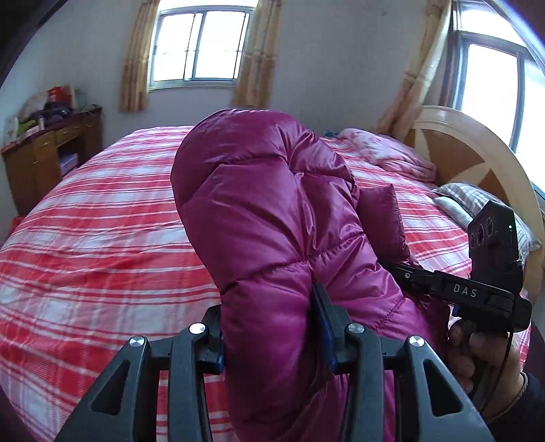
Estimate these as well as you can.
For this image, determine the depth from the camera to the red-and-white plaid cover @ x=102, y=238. approx. 279 millimetres
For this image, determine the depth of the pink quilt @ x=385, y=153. approx. 958 millimetres
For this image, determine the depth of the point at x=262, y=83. approx. 1606 millimetres
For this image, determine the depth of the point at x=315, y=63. approx. 1583 millimetres
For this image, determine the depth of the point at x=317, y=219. approx. 130 millimetres
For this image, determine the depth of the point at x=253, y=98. approx. 1671 millimetres
